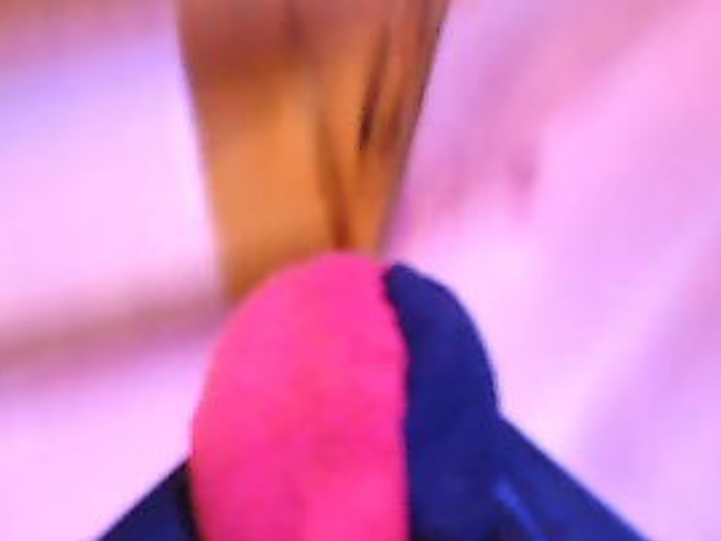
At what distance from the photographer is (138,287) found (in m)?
0.278

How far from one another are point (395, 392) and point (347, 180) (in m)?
0.199

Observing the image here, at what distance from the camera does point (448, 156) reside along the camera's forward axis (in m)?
0.322

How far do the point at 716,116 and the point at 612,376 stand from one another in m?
0.092

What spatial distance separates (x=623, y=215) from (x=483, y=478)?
0.774ft

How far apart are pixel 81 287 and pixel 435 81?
11.8 centimetres

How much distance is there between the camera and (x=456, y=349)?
9.7cm

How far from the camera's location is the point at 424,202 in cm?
31.3

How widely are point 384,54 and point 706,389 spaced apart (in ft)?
0.387

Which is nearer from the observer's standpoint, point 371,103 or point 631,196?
point 371,103

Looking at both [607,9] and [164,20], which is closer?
[164,20]

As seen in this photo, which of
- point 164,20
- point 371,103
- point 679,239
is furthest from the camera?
point 679,239

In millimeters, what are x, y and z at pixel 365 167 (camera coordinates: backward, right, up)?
(-277, 1, 24)

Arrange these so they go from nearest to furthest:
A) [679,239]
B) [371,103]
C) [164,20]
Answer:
1. [164,20]
2. [371,103]
3. [679,239]

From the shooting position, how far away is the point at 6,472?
0.262 m

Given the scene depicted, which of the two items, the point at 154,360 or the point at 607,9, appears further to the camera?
the point at 607,9

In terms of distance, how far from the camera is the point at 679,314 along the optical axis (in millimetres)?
309

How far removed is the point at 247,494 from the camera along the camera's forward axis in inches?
3.42

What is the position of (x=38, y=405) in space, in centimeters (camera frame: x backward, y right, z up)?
(-27.1, -7.2, -3.0)

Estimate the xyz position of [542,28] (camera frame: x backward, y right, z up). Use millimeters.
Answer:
(-350, 53, 71)

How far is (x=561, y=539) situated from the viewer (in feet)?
0.313

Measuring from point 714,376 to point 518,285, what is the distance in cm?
5.1

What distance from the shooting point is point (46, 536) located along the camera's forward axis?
0.257m
